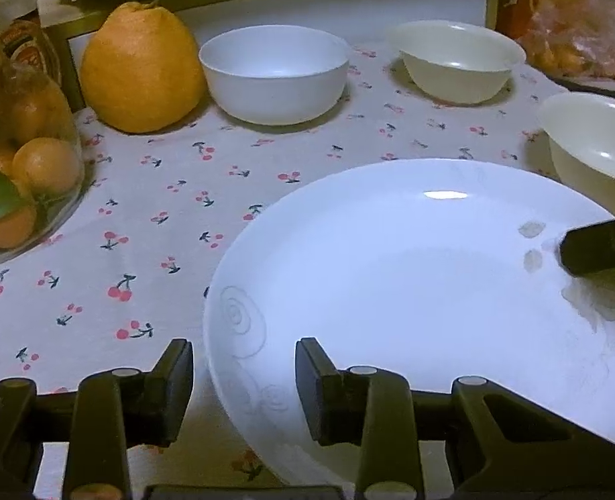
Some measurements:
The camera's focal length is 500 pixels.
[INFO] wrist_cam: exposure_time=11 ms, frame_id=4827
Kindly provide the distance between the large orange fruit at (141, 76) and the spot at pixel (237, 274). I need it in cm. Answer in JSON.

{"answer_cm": 20.1}

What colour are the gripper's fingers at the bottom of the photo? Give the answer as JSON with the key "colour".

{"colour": "black"}

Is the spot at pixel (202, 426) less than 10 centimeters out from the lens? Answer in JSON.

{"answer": false}

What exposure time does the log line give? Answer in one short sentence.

The exposure time is 11 ms.

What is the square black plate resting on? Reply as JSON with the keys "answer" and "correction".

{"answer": "a patterned tablecloth", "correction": "the plate is round and white, not square and black"}

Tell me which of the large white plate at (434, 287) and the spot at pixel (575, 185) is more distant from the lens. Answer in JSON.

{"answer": "spot at pixel (575, 185)"}

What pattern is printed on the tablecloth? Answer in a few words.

Small red cherries with green leaves

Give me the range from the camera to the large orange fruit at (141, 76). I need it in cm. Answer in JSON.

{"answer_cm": 31.0}

